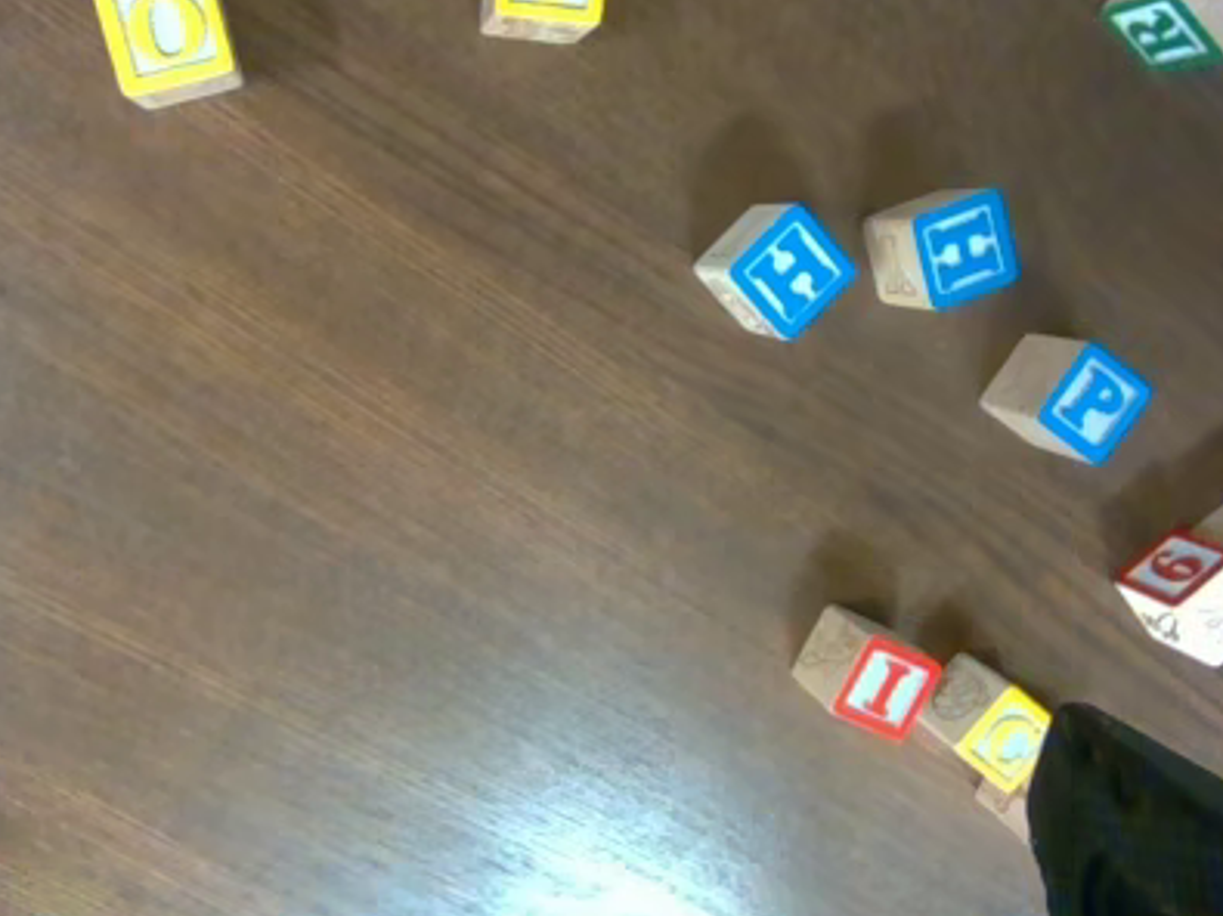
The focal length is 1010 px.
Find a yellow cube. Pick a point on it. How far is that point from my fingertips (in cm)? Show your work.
Where the fingertips would meet: at (468, 787), depth: about 9.5 cm
Yellow cube: at (162, 26), depth: about 26.3 cm
Ahead = object depth - fingertip depth = 26.3 - 9.5 = 16.8 cm
Right of the fingertips: about -8.2 cm
Down from the fingertips: about -14.0 cm
Straight-line distance = sqrt(ahead^2 + right^2 + down^2) = sqrt(16.8^2 + (-8.2)^2 + (-14.0)^2) = 23.4 cm
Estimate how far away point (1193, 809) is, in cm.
7.1
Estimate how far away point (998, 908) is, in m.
0.392
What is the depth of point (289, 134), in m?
0.302
